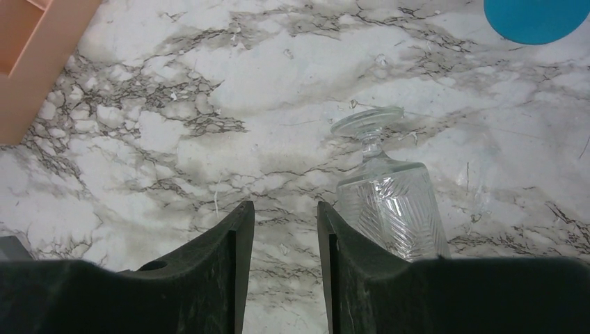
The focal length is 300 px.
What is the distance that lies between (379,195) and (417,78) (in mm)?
118

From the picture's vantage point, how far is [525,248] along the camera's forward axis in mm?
231

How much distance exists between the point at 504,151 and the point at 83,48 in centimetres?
44.6

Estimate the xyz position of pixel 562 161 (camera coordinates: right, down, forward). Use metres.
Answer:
(0.203, -0.005, 0.228)

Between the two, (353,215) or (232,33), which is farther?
(232,33)

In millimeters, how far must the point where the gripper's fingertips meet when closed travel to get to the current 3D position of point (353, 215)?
80

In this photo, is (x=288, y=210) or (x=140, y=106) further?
(x=140, y=106)

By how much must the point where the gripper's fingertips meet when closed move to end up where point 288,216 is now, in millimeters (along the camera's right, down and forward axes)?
(-2, 25, 128)

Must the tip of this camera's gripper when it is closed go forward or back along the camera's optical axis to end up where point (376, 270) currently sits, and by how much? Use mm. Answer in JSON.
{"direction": "back", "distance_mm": 82}

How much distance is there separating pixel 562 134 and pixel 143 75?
38.9 cm

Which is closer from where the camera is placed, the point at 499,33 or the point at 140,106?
the point at 499,33

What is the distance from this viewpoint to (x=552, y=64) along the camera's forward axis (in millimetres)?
234

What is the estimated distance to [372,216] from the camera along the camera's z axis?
0.207 m

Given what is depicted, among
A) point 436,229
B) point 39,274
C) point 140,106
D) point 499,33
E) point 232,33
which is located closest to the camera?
point 39,274

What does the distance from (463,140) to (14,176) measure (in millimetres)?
494

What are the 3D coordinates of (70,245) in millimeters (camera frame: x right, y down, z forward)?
(-255, 87, 336)

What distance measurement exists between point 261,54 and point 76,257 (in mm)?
301

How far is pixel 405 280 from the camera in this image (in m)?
0.038

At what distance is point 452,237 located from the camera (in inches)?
9.58

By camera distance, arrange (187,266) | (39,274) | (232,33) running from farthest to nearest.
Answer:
(232,33), (187,266), (39,274)

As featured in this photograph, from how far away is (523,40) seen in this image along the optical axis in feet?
0.780

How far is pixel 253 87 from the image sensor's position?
11.54 inches

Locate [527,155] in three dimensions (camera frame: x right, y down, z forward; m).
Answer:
(0.181, -0.011, 0.234)

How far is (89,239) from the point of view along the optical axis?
1.084 ft

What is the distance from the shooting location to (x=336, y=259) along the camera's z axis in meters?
0.079

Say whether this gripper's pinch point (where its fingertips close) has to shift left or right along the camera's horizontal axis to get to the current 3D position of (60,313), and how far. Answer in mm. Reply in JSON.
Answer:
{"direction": "left", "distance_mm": 20}

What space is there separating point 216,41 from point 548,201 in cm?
32.5
